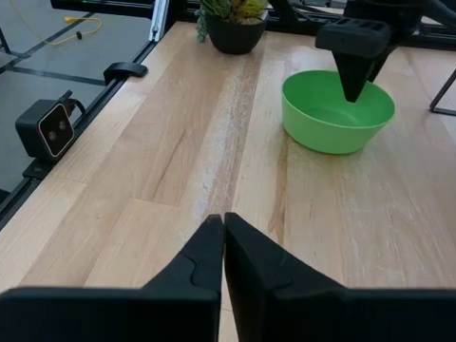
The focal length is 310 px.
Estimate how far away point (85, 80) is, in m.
1.860
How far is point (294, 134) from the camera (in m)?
0.333
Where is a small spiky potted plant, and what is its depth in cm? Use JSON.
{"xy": [231, 18], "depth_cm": 44.5}
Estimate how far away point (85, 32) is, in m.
2.356
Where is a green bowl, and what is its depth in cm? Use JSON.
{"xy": [317, 101], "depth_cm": 37.4}
